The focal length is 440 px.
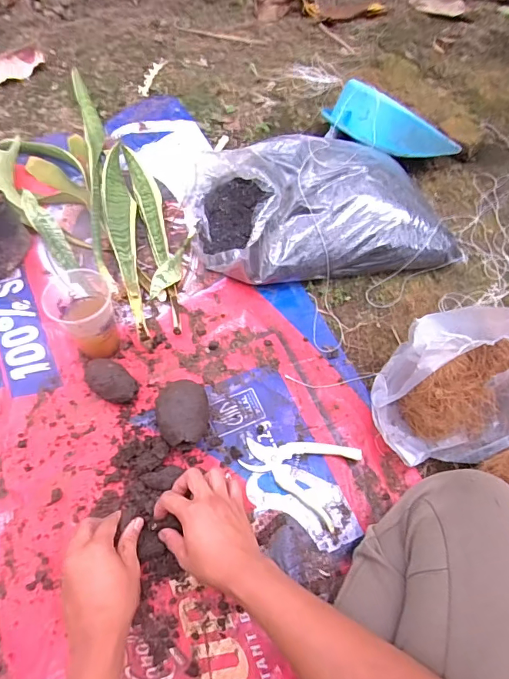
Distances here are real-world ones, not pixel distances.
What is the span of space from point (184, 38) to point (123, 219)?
1.000 metres

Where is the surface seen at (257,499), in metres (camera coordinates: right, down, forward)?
(0.005, 0.214, 0.588)

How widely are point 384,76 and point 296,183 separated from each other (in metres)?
0.749

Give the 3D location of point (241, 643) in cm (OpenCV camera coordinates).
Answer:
(-1.6, 35.0, 50.5)

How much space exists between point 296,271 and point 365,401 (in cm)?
23.7

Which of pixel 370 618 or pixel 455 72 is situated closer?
pixel 370 618

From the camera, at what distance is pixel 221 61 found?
1305 millimetres

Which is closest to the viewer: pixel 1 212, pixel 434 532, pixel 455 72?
pixel 434 532

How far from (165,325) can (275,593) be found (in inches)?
16.96

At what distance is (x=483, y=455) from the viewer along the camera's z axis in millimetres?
560

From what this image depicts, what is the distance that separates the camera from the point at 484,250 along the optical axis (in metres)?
0.848

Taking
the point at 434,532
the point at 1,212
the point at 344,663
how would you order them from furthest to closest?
the point at 1,212, the point at 434,532, the point at 344,663

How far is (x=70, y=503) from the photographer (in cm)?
58.4

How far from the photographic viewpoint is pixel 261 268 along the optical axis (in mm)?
705

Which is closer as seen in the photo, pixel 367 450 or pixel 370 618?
pixel 370 618

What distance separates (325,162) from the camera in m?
0.738

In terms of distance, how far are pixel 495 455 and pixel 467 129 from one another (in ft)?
2.588

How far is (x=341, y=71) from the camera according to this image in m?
1.233

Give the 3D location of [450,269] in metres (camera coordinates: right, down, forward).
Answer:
(0.361, -0.128, 0.809)

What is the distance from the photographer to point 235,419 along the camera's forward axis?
2.105ft

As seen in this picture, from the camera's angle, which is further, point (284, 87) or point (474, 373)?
point (284, 87)

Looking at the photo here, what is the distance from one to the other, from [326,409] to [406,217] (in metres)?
0.354

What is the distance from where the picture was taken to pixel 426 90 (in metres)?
1.201
